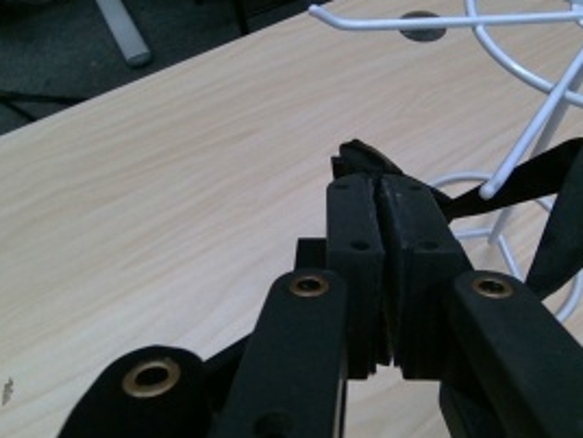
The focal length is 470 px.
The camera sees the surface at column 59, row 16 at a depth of 1545 millimeters.
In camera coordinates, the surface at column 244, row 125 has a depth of 416 millimeters.
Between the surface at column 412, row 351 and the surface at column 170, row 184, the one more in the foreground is the surface at column 412, row 351.
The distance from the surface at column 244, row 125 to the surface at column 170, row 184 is 81 millimeters.
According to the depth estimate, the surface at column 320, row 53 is 456 millimeters from the camera.
